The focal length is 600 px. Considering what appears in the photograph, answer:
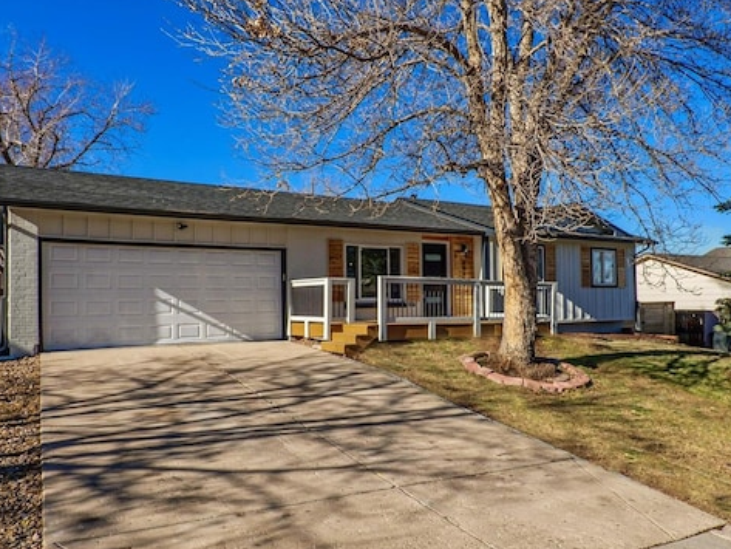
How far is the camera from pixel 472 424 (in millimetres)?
6956

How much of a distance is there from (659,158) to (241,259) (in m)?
8.28

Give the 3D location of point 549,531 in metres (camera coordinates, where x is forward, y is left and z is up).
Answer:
(4.21, -1.32, -1.84)

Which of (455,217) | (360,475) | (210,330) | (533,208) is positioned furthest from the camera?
(455,217)

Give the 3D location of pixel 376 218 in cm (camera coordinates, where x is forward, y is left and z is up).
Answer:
(1443, -27, 132)

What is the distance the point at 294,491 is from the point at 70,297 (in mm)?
8068

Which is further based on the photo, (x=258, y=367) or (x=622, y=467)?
(x=258, y=367)

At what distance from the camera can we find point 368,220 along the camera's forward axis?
14.1 metres

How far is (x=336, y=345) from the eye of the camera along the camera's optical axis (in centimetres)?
1120

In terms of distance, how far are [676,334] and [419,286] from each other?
1024 cm

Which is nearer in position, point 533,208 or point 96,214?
point 533,208

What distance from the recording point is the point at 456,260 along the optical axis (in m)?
15.9

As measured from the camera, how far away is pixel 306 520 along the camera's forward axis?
166 inches

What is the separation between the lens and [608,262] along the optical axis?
18207 millimetres

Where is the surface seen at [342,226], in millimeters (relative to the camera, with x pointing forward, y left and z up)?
(13745, 510, 1082)

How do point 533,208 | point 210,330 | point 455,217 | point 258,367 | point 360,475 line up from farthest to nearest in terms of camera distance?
point 455,217, point 210,330, point 258,367, point 533,208, point 360,475

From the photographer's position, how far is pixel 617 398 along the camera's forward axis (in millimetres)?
8421

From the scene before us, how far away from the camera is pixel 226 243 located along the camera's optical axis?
12.6 metres

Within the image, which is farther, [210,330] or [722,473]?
[210,330]

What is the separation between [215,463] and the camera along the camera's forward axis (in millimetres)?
5265

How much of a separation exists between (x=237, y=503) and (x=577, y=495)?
9.07ft

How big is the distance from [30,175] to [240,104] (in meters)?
6.56

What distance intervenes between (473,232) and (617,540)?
11.7 meters
